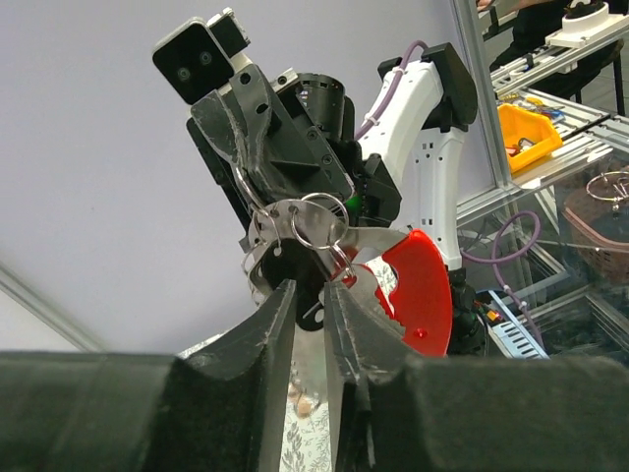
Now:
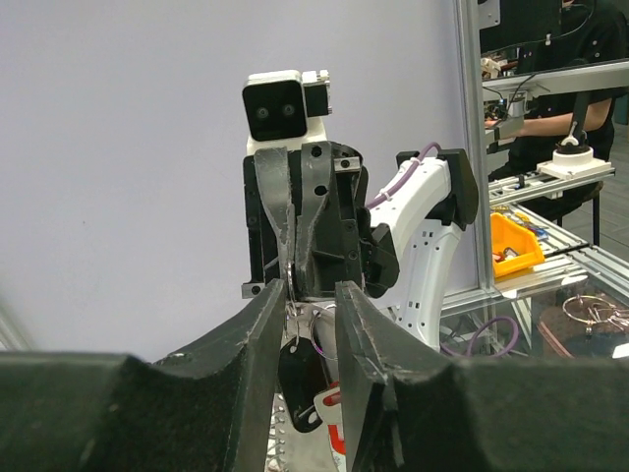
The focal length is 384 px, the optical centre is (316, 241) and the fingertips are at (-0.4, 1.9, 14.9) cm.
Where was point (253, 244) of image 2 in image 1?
[232, 200]
